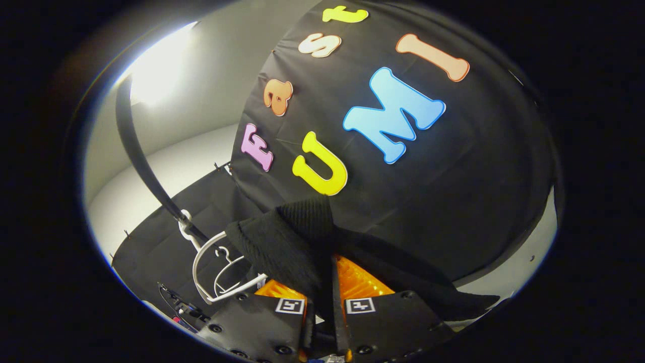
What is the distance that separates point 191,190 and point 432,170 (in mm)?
1721

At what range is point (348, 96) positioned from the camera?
0.583 meters

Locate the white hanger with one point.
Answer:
(195, 268)

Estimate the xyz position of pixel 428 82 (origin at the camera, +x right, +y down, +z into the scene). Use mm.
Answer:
(369, -413, 367)

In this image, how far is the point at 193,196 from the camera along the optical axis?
1079 millimetres

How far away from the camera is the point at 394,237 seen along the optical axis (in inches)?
25.53

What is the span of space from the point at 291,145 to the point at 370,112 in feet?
1.609

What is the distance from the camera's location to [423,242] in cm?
57.0

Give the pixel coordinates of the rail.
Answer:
(140, 161)

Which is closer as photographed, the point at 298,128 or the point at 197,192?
the point at 298,128

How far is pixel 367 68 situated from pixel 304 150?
559mm

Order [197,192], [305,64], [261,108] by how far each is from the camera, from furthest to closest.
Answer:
[197,192] > [261,108] > [305,64]

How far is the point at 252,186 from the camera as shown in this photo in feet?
3.955

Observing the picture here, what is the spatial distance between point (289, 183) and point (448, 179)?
33.08 inches

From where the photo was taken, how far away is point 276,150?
96.5 cm

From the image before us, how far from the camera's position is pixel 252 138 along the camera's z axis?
105.3 cm

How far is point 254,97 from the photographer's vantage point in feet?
3.059

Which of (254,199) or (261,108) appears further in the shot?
(254,199)

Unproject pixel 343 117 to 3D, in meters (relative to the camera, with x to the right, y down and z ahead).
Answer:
(0.085, -0.335, 0.637)
